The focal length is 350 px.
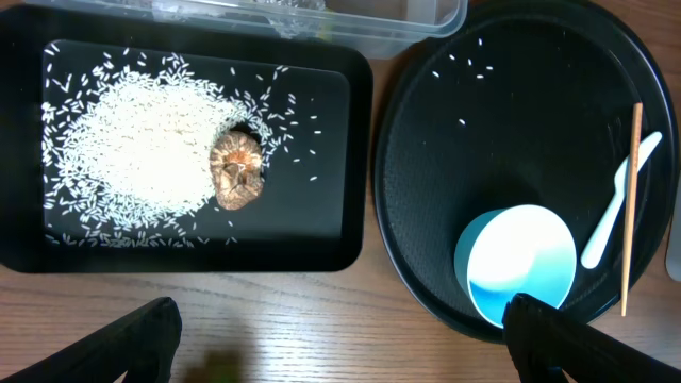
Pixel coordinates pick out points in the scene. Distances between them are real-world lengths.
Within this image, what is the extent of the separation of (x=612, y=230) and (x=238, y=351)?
1.399 feet

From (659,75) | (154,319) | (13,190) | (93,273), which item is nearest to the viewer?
(154,319)

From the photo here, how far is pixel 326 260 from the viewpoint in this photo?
1.067 feet

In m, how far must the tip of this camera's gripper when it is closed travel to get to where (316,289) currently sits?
0.246

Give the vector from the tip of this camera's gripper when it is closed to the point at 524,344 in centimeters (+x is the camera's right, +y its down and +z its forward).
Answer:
(4.7, 0.5, -0.9)

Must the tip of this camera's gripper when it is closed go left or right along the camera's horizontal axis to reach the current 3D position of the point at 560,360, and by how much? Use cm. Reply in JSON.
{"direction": "right", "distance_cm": 4.8}

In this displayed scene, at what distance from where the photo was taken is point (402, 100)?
12.80 inches

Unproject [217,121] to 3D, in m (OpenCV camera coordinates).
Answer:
(-0.108, -0.060, 0.296)

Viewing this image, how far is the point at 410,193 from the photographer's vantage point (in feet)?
1.119

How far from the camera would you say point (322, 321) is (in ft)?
1.105

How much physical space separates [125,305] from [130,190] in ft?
0.332

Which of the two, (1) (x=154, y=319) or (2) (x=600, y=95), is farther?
(2) (x=600, y=95)

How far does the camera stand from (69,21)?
0.252 metres

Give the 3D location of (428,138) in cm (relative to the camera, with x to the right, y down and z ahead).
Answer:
(8.4, -5.2, 34.0)

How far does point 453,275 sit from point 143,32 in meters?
0.355

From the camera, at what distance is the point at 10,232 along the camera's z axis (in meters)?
0.257

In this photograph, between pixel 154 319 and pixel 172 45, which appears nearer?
pixel 154 319

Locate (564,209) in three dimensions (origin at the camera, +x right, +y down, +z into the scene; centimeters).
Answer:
(24.6, 1.9, 38.1)

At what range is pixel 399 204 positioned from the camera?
0.339 m

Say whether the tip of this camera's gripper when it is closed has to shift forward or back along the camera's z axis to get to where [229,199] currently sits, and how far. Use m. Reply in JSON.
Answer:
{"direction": "forward", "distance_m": 0.187}

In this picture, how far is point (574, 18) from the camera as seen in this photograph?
35.8 cm

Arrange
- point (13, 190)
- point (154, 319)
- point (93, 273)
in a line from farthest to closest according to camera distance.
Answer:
point (93, 273)
point (13, 190)
point (154, 319)

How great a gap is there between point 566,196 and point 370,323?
0.257 metres

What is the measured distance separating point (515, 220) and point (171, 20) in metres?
0.352

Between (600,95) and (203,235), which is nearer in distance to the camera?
(203,235)

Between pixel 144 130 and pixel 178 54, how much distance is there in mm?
69

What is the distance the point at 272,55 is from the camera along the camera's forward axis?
29.5cm
